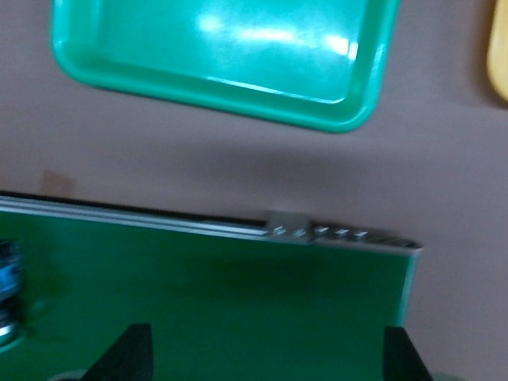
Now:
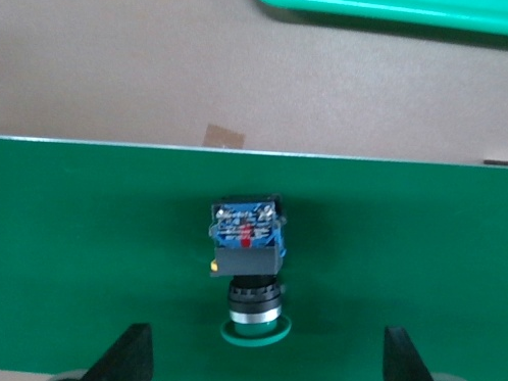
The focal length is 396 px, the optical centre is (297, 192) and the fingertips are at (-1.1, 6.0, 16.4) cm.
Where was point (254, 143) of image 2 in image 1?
[83, 186]
